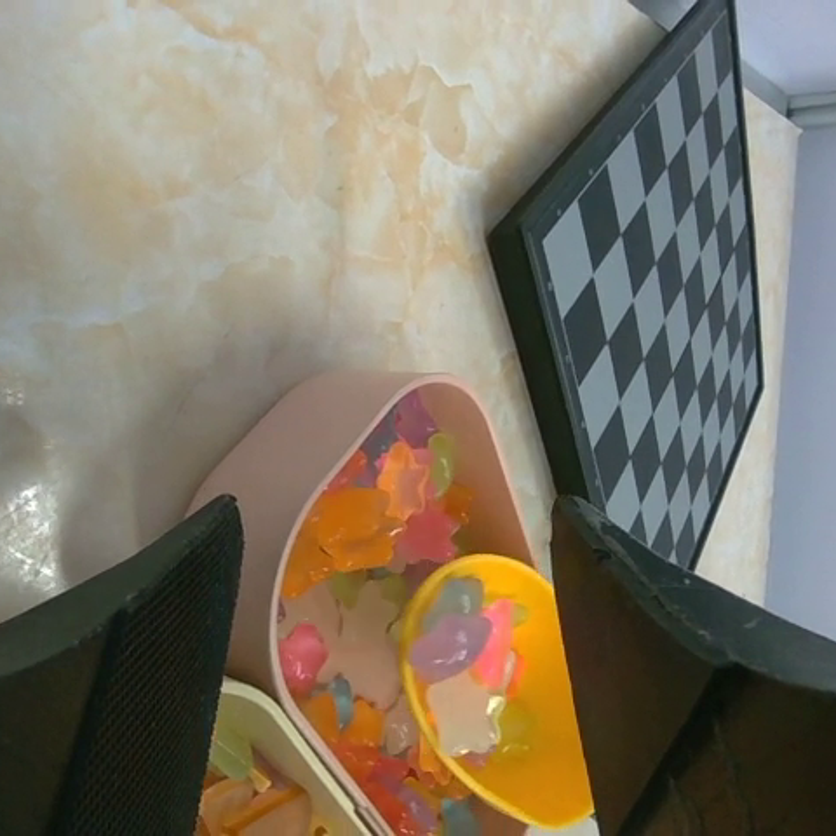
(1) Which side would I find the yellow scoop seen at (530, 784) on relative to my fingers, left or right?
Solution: Right, I think.
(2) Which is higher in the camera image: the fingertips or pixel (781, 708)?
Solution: In the camera image, the fingertips appear higher than pixel (781, 708).
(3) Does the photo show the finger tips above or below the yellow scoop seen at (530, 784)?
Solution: The finger tips appear above the yellow scoop seen at (530, 784) in the photo.
